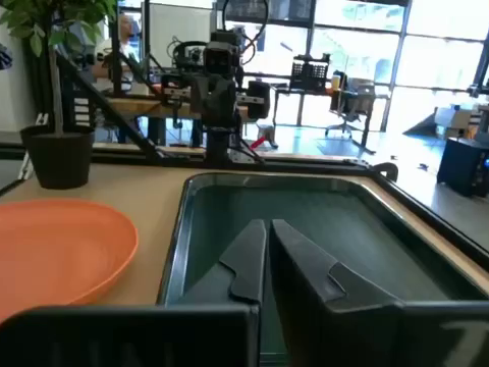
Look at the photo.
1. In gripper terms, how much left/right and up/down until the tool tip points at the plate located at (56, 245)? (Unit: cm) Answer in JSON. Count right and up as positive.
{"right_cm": -24.8, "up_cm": -16.7}
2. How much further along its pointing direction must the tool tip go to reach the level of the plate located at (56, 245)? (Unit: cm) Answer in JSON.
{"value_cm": 27.3}
